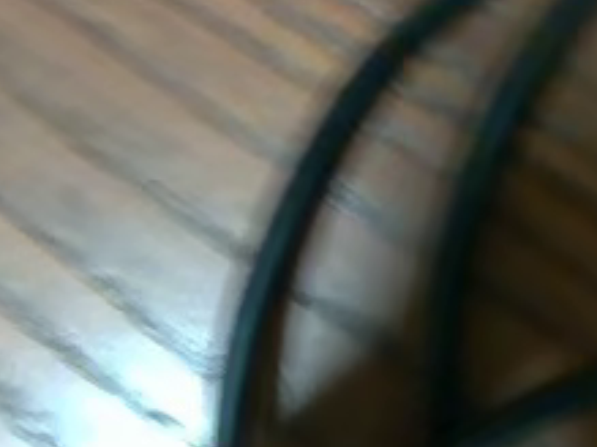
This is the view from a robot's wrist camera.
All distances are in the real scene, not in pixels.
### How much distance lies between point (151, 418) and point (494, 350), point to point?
4.4 cm

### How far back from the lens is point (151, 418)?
11.2 cm

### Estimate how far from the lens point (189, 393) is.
11.1 cm

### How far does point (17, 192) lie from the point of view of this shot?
11.4 cm

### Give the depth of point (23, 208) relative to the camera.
11.4 cm

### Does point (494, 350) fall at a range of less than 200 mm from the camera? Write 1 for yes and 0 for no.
1

